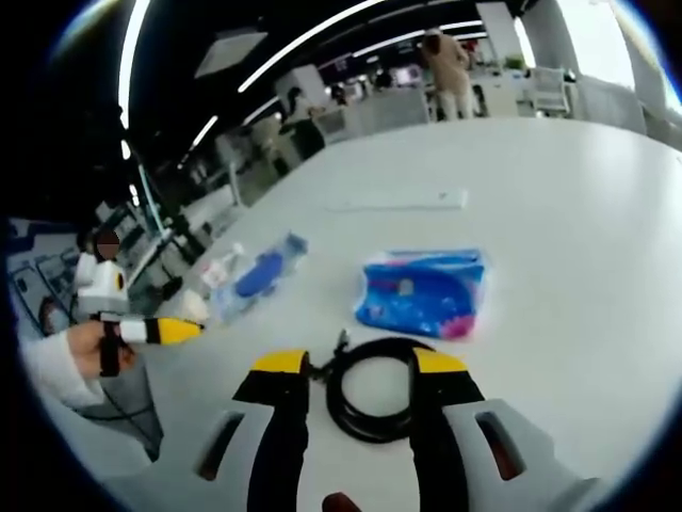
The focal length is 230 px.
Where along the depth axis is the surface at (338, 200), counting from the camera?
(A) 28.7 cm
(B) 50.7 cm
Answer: B
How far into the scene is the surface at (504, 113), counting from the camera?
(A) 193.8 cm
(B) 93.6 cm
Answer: A
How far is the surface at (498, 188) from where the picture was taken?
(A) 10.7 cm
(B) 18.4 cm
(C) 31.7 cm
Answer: C
